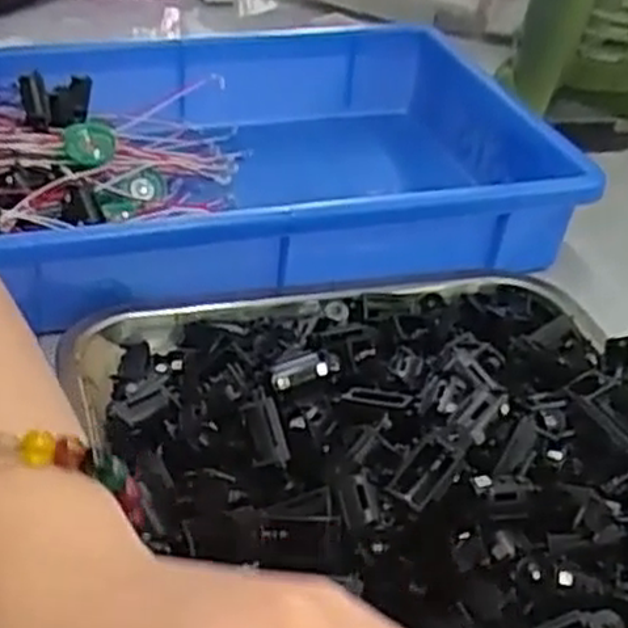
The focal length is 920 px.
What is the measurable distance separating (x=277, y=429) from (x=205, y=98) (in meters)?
0.352

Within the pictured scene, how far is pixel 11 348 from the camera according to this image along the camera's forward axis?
27.9cm

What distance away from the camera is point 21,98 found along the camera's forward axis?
56.9cm

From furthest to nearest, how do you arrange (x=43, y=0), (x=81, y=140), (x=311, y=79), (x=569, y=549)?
(x=43, y=0)
(x=311, y=79)
(x=81, y=140)
(x=569, y=549)

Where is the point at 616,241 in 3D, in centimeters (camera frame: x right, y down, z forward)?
(18.2, -4.1, 57.8)

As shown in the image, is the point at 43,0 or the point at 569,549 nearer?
the point at 569,549

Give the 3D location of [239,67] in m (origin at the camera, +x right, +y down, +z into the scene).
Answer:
(-0.052, -0.163, 0.644)

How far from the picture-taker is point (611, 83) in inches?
27.19

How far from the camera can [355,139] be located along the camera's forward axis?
0.700 metres

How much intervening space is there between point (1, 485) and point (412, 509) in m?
0.153

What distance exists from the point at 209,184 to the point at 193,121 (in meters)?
0.076

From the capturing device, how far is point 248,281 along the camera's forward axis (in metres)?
0.488

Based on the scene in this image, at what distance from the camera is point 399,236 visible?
49.5cm

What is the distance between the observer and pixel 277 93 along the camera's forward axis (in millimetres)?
668

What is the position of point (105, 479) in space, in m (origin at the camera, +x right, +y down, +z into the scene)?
(-0.052, 0.041, 0.223)

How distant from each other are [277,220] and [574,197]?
0.166 metres

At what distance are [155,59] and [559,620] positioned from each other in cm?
45.3

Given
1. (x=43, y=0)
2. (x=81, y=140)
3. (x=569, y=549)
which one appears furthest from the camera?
(x=43, y=0)

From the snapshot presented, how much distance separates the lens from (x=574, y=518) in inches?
12.48

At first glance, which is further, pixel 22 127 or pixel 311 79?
pixel 311 79

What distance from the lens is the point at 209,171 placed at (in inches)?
22.96

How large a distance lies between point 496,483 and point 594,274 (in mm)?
264

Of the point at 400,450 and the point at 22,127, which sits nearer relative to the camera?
the point at 400,450
